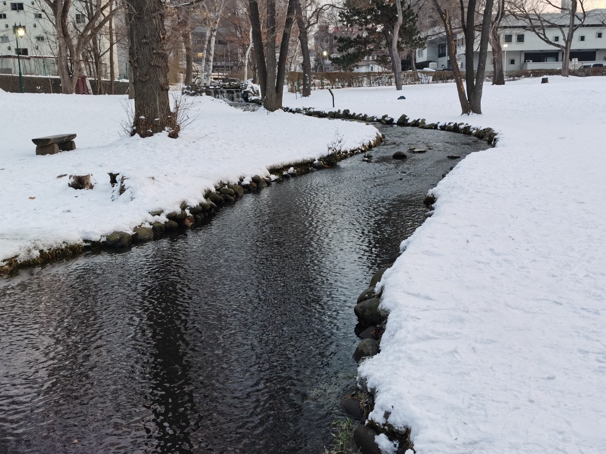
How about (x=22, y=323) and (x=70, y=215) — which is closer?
(x=22, y=323)

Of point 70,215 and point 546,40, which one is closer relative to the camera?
point 70,215

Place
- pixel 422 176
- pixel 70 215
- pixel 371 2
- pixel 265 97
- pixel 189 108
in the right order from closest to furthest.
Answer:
1. pixel 70 215
2. pixel 422 176
3. pixel 189 108
4. pixel 265 97
5. pixel 371 2

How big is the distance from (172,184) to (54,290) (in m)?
3.93

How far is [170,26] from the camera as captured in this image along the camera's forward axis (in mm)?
30516

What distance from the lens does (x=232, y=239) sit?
8739 mm

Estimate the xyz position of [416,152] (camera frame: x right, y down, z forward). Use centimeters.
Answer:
(343, -226, 1615)

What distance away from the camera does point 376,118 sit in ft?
86.0

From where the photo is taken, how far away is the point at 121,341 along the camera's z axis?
5462mm

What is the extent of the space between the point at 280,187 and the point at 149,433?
8.81 metres

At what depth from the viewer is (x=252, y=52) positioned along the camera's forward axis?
193ft

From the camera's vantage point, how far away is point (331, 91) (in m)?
33.9

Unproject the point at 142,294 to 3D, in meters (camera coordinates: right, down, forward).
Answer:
(-1.89, 0.79, 6.61)

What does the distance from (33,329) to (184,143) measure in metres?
8.62

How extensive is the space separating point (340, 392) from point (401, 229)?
4.60 meters

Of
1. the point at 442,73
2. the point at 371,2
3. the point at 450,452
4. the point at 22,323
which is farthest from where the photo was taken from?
the point at 442,73

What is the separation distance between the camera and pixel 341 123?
22190mm

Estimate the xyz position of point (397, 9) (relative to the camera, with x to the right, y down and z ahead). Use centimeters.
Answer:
(663, -1520, 3680)

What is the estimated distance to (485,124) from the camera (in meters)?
19.6

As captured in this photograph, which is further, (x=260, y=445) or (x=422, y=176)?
(x=422, y=176)

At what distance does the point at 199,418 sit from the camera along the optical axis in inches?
164

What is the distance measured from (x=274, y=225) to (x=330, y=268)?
244 centimetres

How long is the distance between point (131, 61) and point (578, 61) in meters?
68.0
